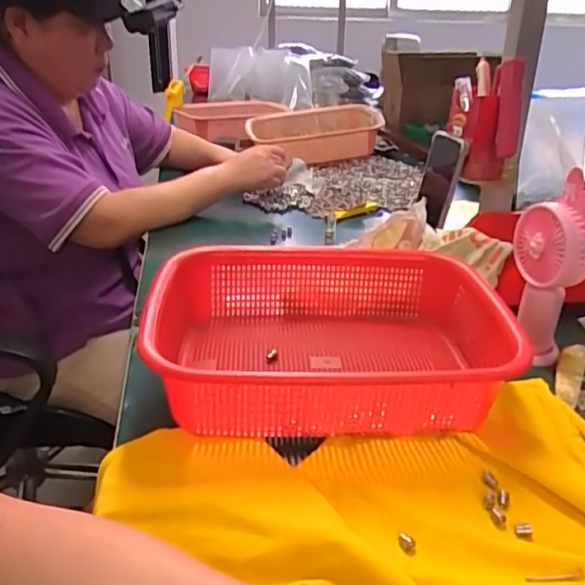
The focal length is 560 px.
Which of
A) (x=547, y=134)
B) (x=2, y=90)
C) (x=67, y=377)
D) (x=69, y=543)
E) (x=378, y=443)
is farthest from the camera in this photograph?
(x=547, y=134)

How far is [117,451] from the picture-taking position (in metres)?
0.401

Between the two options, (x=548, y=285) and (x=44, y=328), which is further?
(x=44, y=328)

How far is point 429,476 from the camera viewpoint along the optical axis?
1.255 ft

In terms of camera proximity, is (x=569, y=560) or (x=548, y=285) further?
(x=548, y=285)

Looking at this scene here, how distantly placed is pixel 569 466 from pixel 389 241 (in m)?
0.287

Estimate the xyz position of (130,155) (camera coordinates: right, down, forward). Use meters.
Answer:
(-0.296, -0.251, 1.037)

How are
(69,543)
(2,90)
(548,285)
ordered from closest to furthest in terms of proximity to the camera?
(69,543) → (548,285) → (2,90)

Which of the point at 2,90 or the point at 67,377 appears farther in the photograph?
the point at 67,377

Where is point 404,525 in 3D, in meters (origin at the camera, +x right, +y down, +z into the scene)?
(0.069, 0.144, 0.344)

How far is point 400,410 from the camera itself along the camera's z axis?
16.18 inches

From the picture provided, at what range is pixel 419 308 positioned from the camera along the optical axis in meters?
0.570

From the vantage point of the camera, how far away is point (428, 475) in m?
0.383

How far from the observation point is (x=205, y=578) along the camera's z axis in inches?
10.06

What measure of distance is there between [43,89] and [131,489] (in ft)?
2.190

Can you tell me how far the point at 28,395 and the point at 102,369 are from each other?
0.482 ft

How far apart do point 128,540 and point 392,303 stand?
1.199 feet

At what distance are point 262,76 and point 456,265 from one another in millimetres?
1163

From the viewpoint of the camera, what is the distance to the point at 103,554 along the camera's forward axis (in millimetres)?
264

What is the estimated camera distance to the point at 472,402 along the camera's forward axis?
41.2cm

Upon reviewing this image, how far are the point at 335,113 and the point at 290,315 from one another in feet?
2.913

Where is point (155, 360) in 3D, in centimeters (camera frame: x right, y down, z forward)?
(-8.9, 4.4, 36.6)

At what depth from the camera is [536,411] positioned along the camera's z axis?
0.445 meters
